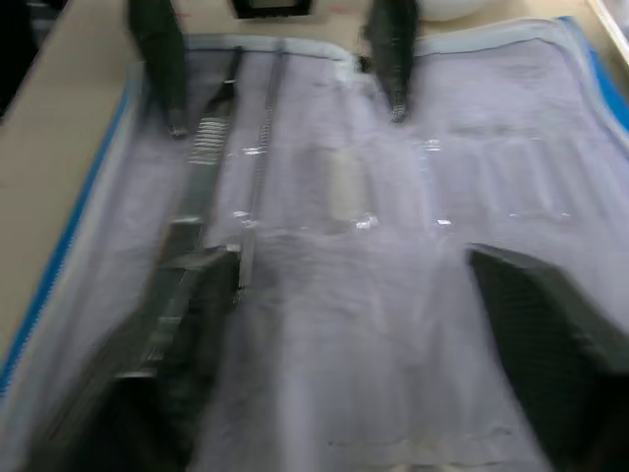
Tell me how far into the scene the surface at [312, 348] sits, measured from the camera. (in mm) ~92 millimetres
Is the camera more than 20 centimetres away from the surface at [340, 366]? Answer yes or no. no
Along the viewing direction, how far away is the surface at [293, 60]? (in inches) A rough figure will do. ~6 inches
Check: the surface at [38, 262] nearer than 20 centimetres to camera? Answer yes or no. yes
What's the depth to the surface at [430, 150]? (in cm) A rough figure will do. ~13 centimetres
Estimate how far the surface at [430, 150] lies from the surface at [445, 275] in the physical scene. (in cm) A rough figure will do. ~5 centimetres
